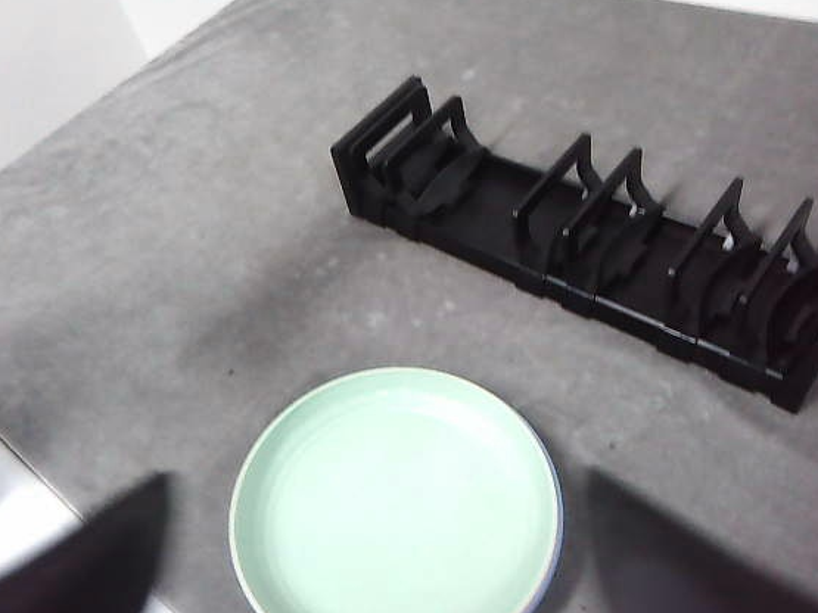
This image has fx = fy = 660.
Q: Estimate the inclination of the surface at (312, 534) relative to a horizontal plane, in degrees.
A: 8 deg
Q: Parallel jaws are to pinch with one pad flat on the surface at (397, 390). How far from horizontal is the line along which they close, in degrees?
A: 37 deg
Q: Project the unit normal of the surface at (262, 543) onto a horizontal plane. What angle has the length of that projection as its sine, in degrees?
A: 30 deg
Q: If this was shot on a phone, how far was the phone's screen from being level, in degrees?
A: 40 deg
